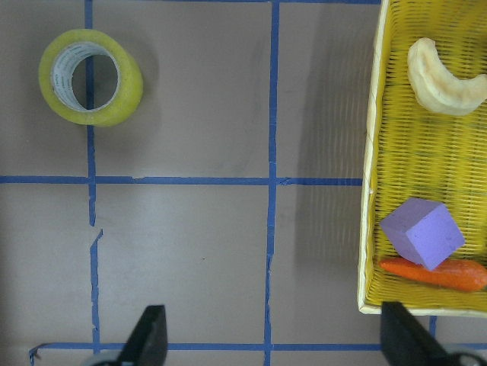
Operator: Should the hand be moved left or right to match up with the tape seen at [74, 45]?
Robot: left
Operator: How far is it, along the gripper's heading, from the fingertips to the tape seen at [74, 45], in centimeters?
Robot: about 27.5 cm
